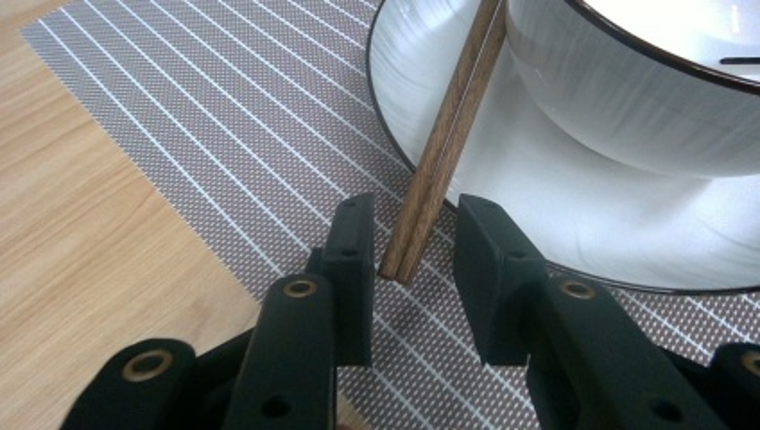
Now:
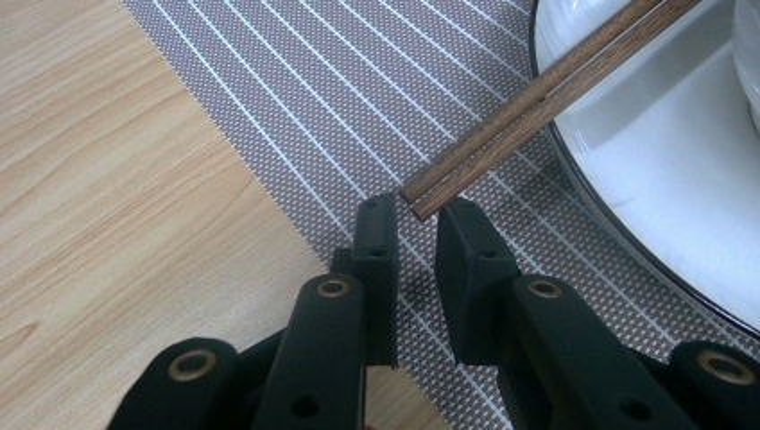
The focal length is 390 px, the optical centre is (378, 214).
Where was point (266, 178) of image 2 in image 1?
[165, 188]
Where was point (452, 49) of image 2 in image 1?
[323, 67]
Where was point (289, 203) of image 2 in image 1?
[186, 207]
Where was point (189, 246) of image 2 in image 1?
[93, 253]
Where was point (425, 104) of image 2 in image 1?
[304, 116]
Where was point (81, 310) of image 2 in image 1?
out of view
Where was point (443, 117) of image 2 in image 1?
[319, 125]
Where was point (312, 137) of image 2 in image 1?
[207, 150]
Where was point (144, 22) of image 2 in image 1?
[53, 64]
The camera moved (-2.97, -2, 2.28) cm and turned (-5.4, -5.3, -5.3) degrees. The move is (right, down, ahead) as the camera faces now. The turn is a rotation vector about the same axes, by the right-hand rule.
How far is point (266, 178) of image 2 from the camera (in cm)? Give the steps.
Match in image 1: (165, 188)
Lens distortion: small
Corrected for the turn = (165, 188) rotated by (5.4, 5.3, 5.3) degrees = (212, 135)
Disparity in x = 212 - 266 = -54 px
Pixels from centre = 212 - 378 = -166 px
Depth = (focal length × move right - pixels from centre × move ahead) / disparity = (390 × (-2.97) - (-166) × 2.28) / (-54) = (-1158.3 - (-378.48)) / (-54) = -779.82 / (-54) = 14.4 cm
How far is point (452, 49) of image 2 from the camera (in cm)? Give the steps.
Match in image 1: (323, 67)
Lens distortion: small
Corrected for the turn = (323, 67) rotated by (5.4, 5.3, 5.3) degrees = (374, 22)
Disparity in x = 374 - 452 = -78 px
Pixels from centre = 374 - 378 = -4 px
Depth = (focal length × move right - pixels from centre × move ahead) / disparity = (390 × (-2.97) - (-4) × 2.28) / (-78) = (-1158.3 - (-9.12)) / (-78) = -1149.18 / (-78) = 14.7 cm
